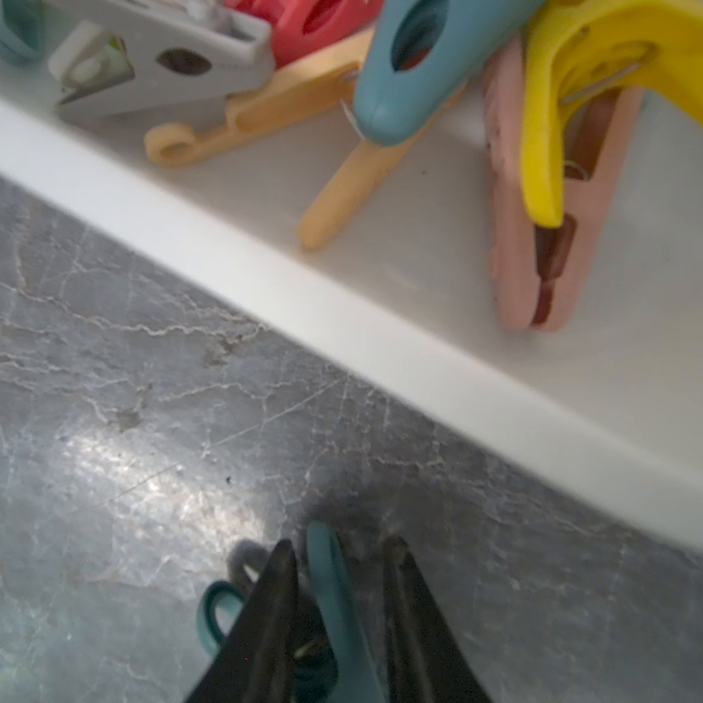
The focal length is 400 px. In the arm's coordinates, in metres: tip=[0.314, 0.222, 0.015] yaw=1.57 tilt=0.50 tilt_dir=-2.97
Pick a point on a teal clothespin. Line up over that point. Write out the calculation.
Teal clothespin: pixel (327, 584)
Going straight down, the gripper lands at: (333, 567)
Gap right in the picture ≈ -0.001 m
Gap up in the picture ≈ -0.001 m
Picture right, in the arm's axes = (cos(yaw), sin(yaw)) = (cos(1.57), sin(1.57)) = (0.001, 1.000)
Picture up, in the arm's axes = (-sin(yaw), cos(yaw)) = (-1.000, 0.001)
Move = gap right × picture right + gap up × picture up = -0.001 × (0.001, 1.000) + (-0.001) × (-1.000, 0.001) = (0.001, -0.001) m
Goal = tip + move = (0.314, 0.222) + (0.001, -0.001) = (0.315, 0.221) m
Length of the move = √(0.001² + (-0.001)²) = 0.001 m
Lined up before the move (within 0.02 m)? 0.001 < 0.02, so yes
